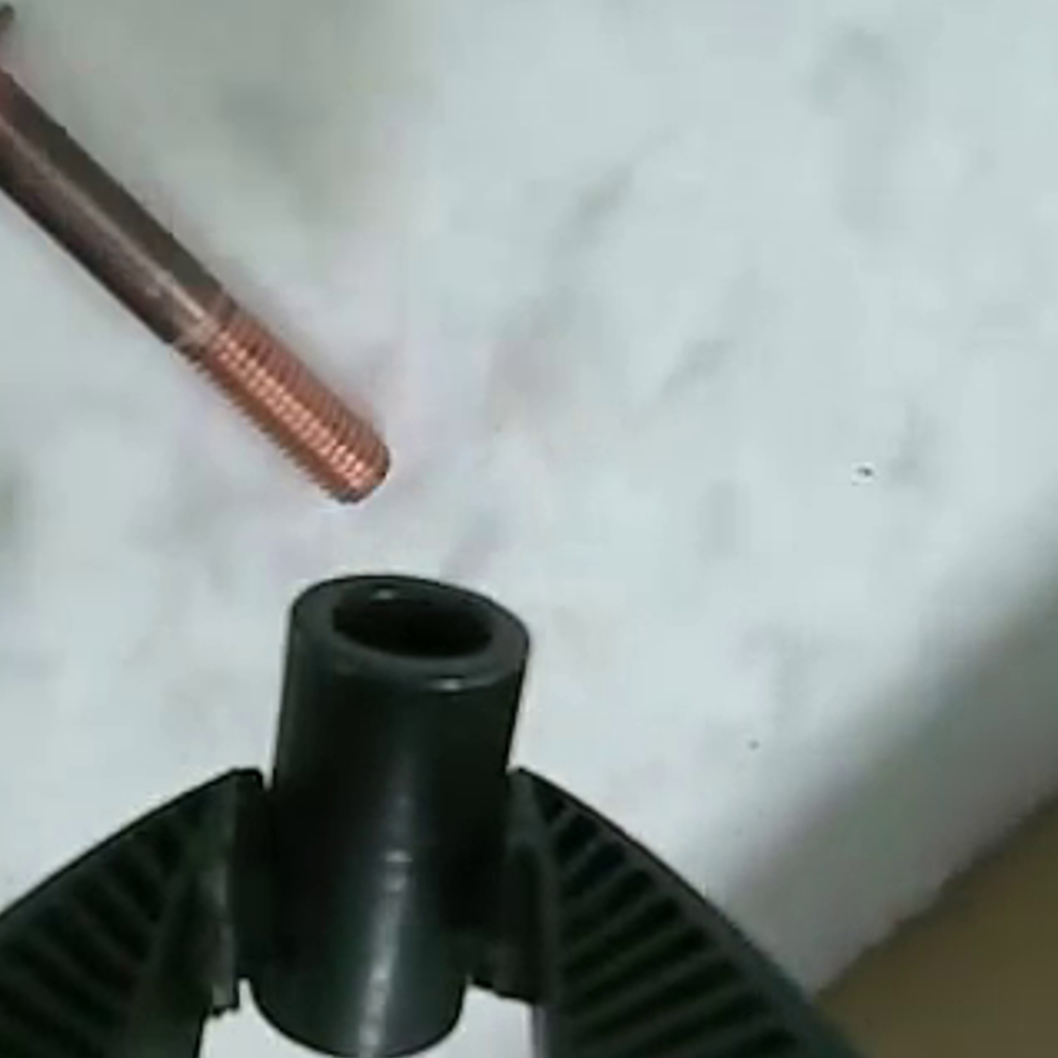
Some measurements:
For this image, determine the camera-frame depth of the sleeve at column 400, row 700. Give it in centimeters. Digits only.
11.9

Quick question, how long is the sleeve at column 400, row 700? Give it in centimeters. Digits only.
4.2

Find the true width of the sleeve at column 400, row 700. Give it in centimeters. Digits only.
1.9

